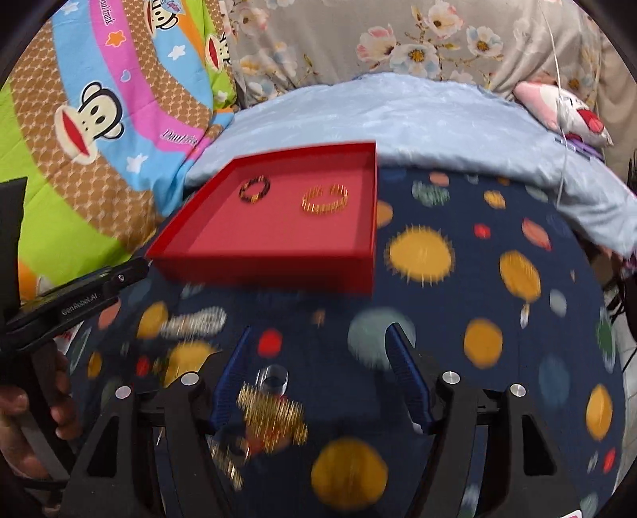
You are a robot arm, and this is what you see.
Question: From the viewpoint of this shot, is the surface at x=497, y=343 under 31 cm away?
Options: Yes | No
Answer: Yes

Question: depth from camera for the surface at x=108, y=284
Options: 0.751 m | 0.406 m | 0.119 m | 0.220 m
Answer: 0.119 m

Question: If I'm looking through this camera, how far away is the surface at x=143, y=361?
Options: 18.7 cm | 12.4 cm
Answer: 18.7 cm

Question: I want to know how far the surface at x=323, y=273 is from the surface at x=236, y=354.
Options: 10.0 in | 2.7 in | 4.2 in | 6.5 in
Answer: 4.2 in

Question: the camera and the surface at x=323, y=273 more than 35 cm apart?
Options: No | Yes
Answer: No

